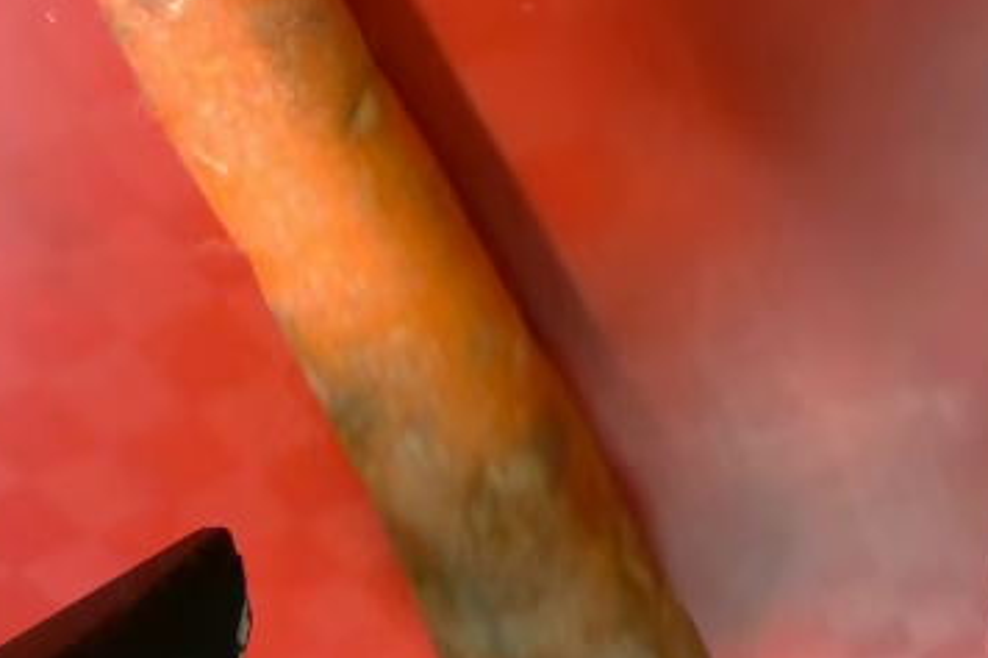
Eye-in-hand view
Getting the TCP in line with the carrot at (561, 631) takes 0.3 inches left and 0.4 inches down.
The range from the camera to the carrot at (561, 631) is 4.0 inches.
